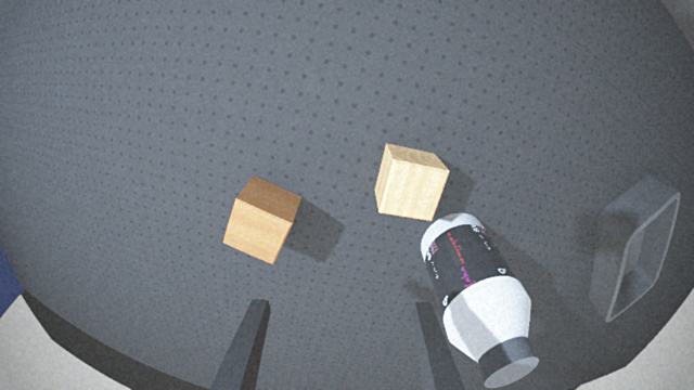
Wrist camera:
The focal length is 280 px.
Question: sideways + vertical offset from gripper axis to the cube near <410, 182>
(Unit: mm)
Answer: Approximately 36 mm to the right and 32 mm up.

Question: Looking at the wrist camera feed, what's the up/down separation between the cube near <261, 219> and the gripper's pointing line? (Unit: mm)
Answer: Estimate: 10 mm up.

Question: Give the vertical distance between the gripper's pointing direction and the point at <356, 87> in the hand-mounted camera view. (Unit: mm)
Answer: Target offset 77 mm up.

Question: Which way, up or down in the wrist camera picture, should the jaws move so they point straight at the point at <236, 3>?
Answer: Looks like up.

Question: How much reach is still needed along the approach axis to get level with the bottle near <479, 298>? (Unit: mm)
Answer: About 8 mm.

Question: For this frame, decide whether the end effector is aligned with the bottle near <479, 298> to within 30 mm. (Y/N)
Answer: N

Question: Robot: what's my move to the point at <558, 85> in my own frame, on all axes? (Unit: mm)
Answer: 150 mm to the right, 94 mm up and 91 mm forward in the hand's frame.

